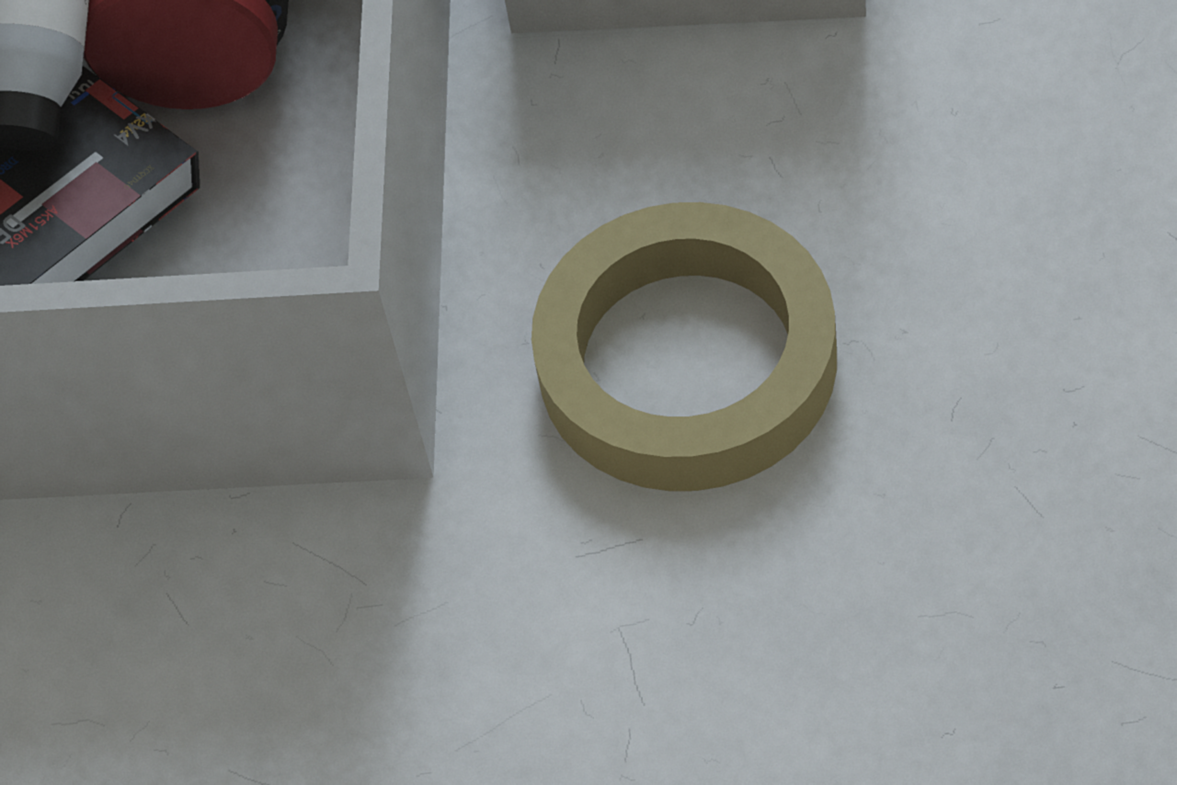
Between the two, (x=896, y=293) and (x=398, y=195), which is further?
(x=896, y=293)

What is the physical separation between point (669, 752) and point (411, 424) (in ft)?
0.48

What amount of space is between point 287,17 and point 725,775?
0.38 metres

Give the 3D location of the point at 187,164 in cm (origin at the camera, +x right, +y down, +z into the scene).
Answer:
(-15.1, -8.6, 109.6)

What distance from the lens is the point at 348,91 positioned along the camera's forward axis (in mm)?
1137

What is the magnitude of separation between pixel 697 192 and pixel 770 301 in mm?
60

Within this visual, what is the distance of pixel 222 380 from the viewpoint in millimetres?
988

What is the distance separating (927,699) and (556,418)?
6.60 inches

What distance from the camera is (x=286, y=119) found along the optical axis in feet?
3.72

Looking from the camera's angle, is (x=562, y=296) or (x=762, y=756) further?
(x=562, y=296)

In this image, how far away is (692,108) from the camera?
1119mm

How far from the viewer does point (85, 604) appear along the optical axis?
103.0 centimetres

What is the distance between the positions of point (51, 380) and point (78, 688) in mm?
110

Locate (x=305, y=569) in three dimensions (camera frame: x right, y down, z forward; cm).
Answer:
(-10.0, 6.3, 102.8)

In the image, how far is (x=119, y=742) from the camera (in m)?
1.00

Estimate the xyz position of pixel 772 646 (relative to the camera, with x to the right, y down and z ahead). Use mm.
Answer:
(63, 87, 993)

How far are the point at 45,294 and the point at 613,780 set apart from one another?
0.25m

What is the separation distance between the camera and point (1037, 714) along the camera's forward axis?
3.181 ft

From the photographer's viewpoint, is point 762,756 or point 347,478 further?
point 347,478

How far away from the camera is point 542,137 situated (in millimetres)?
1119

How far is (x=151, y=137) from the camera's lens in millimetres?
1094
